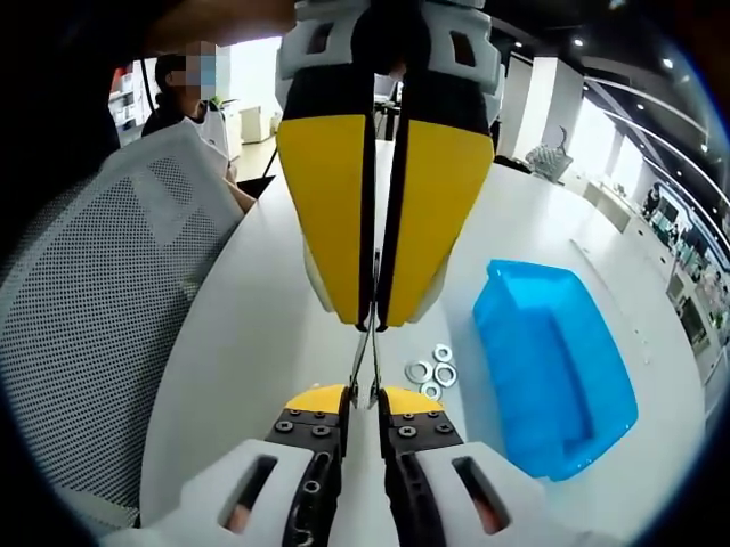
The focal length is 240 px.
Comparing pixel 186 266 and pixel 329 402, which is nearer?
pixel 329 402

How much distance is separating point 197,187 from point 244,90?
4.380m

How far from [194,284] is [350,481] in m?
0.237

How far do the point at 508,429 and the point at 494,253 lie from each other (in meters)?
0.215

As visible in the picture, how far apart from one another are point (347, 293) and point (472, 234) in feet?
0.974

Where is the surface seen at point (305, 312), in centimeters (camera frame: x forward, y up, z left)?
(18.5, -2.7, 4.9)

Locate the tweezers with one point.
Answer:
(362, 352)

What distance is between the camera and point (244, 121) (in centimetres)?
290.5

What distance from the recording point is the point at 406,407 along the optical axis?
8.6 cm

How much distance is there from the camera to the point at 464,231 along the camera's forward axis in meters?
0.300

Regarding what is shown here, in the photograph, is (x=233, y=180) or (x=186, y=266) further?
(x=233, y=180)

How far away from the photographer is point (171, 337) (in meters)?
0.169

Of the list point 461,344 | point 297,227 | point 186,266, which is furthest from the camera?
point 297,227

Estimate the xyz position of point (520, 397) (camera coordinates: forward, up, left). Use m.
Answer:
(0.115, -0.074, -0.096)

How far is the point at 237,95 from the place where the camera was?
270.0cm

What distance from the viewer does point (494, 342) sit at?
15.7 centimetres

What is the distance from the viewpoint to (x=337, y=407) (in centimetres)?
8.4

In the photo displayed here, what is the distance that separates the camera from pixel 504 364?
141 millimetres

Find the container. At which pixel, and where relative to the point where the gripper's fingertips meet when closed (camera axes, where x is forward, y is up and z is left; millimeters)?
[502,331], offset (23, 25, -92)

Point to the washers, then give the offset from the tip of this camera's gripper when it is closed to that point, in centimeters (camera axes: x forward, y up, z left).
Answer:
(430, 373), offset (3.2, -0.5, -4.1)
